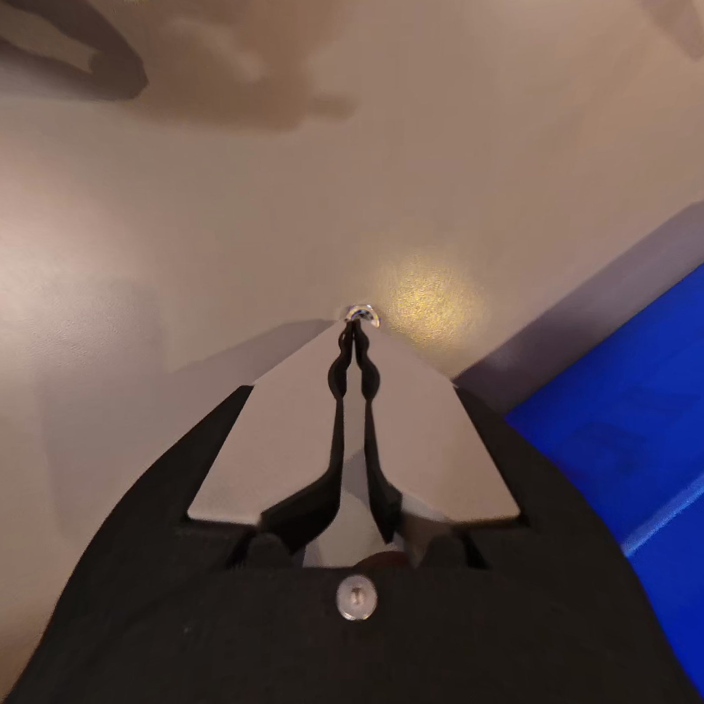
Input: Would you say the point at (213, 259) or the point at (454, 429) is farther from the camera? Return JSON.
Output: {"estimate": "point at (213, 259)"}
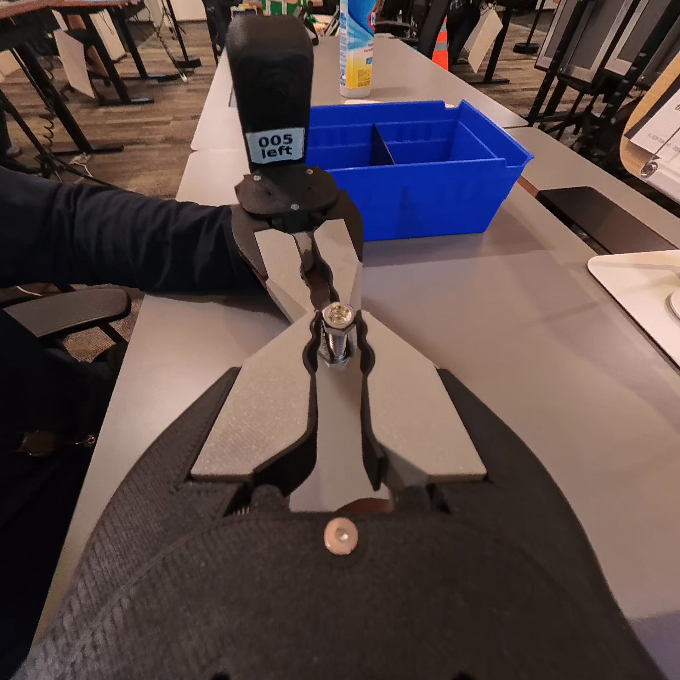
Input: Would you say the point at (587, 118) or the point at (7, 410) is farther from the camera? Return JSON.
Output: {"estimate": "point at (587, 118)"}
